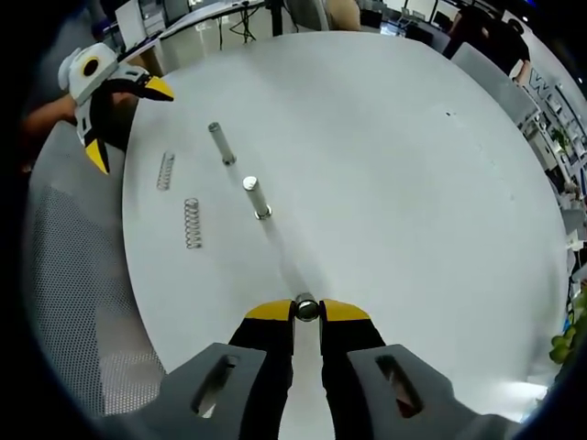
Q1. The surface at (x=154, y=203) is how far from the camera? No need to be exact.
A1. Estimated at 19 cm.

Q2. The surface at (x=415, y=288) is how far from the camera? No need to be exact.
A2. Estimated at 16 cm.

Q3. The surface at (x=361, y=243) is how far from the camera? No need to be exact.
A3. Estimated at 18 cm.

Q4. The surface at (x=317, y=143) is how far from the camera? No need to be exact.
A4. Estimated at 22 cm.

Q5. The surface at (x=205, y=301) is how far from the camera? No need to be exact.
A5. Estimated at 15 cm.

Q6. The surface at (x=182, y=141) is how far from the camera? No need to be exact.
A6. Estimated at 23 cm.

